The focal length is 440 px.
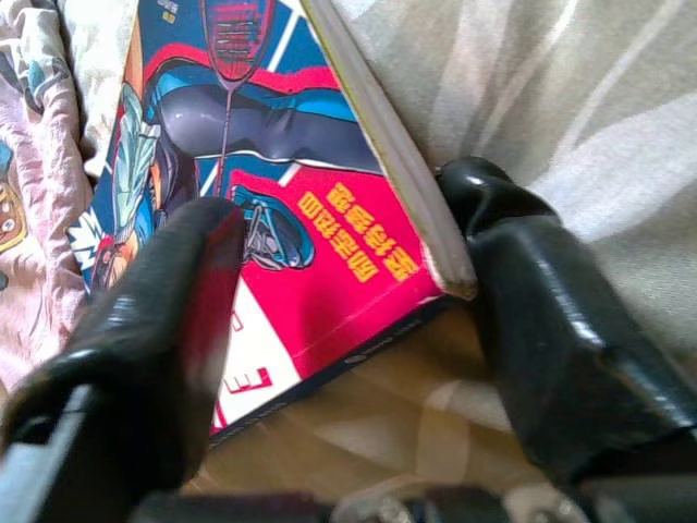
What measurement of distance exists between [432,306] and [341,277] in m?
0.03

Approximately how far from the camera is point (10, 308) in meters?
0.36

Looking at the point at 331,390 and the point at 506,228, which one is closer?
the point at 506,228

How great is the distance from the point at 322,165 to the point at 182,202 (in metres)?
0.07

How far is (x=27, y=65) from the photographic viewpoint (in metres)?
0.31

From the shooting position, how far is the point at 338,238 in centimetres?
10.0

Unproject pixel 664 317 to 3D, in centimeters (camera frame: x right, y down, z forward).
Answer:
(5.5, 1.0, 7.5)

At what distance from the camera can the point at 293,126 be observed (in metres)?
0.11

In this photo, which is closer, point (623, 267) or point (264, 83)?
point (623, 267)

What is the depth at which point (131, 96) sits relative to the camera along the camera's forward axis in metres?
0.18

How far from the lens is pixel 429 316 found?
0.09 meters

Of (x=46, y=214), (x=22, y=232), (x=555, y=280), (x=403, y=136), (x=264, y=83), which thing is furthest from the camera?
(x=22, y=232)

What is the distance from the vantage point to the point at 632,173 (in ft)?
0.25

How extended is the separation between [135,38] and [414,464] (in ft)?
0.61

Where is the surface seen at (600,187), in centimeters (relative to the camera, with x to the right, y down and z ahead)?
(4.8, -1.3, 8.1)

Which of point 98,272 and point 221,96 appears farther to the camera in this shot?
point 98,272

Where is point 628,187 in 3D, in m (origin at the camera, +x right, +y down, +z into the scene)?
(0.051, -0.012, 0.077)

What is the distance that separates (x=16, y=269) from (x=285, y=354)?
33.4cm

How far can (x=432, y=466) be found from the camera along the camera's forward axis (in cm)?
10.9

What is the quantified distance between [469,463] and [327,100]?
9.1 cm

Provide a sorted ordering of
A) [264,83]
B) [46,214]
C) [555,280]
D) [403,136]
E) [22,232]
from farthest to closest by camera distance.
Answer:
[22,232], [46,214], [264,83], [403,136], [555,280]

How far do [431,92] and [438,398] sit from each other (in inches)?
2.88

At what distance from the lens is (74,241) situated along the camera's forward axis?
0.26m
